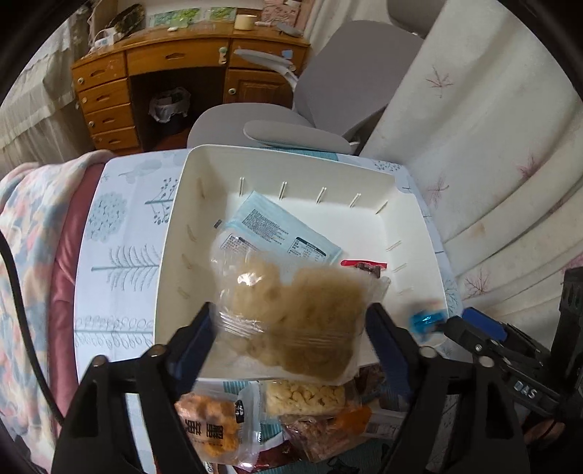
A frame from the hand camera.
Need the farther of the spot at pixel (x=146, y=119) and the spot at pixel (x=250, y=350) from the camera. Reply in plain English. The spot at pixel (x=146, y=119) is farther.
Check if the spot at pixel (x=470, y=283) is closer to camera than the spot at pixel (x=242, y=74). yes
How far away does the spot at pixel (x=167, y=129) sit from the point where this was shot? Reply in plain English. Roughly 1.124 m.
